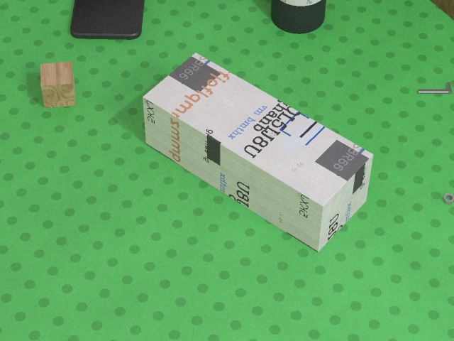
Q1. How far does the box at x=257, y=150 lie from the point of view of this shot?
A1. 1031mm

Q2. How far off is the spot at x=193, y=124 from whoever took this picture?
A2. 1051mm

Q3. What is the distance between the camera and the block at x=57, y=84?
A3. 1136mm

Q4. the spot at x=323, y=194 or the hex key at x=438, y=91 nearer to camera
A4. the spot at x=323, y=194

